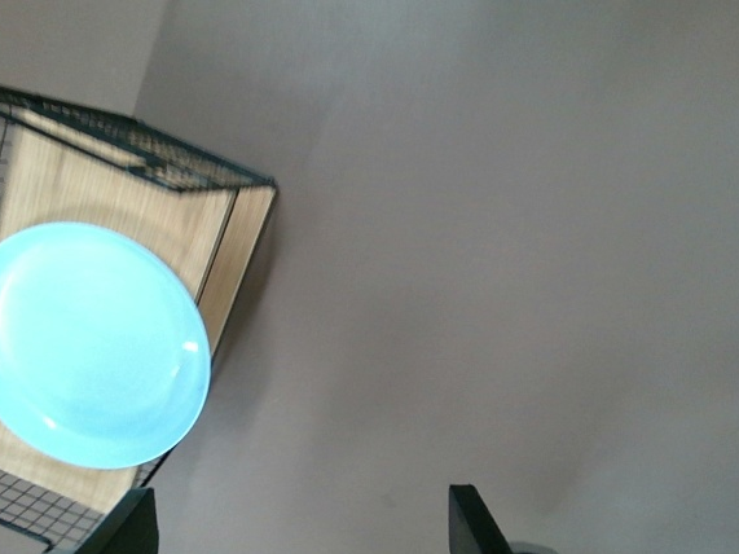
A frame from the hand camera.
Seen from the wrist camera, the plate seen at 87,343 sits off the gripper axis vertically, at 14 millimeters up.
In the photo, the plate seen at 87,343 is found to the left of the gripper.
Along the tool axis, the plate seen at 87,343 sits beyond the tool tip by 204 millimeters.
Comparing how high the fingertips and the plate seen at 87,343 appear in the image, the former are lower.
